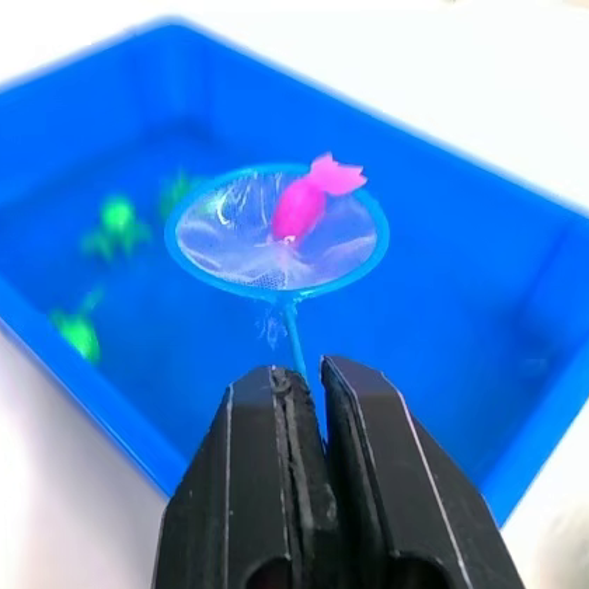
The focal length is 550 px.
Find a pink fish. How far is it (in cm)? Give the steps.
Position in the image: (300, 206)
Edges: (297, 179), (324, 210)
Size in the image = sqrt((324 - 297)^2 + (210 - 179)^2) = 41 px
Real size: about 1.6 cm
Distance from the camera = focal length * real size / size in the image = 550 * 1.6 / 41 = 21.5 cm
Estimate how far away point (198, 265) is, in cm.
18.1
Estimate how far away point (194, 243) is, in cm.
18.6
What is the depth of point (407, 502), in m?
0.059
